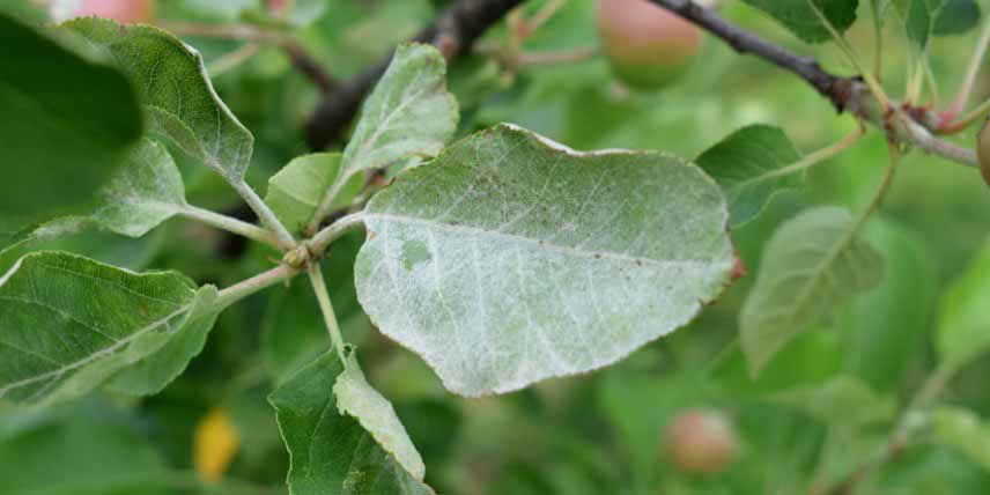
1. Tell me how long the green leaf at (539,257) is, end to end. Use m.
Roughly 0.068 meters at its longest.
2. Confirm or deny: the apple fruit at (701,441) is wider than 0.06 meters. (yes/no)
no
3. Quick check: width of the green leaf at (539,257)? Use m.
I'd say 0.045 meters.
